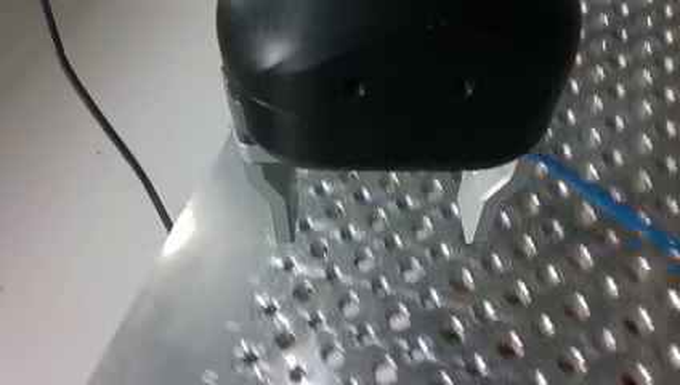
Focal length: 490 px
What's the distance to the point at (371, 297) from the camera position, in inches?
about 7.6in

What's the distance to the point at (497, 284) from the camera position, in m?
about 0.187m

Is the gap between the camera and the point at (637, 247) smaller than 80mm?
no

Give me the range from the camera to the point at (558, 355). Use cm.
about 16.9cm

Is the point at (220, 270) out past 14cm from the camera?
yes

